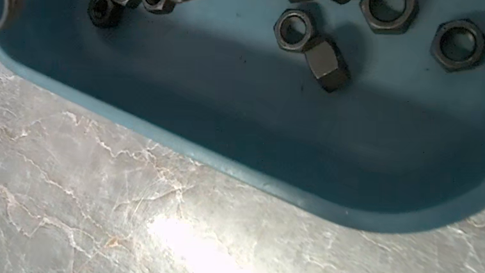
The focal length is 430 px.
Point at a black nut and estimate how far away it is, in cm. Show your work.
Pixel: (460, 43)
Opposite edges: (454, 21), (462, 70)
Span in pixels = √((462 - 454)² + (70 - 21)²) = 50 px
Physical span ≈ 1.8 cm
Distance from the camera = focal length × physical span / span in pixels = 430 × 1.8 / 50 = 15.5 cm
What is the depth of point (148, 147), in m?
0.24
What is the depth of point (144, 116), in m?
0.17
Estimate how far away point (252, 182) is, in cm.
14.0
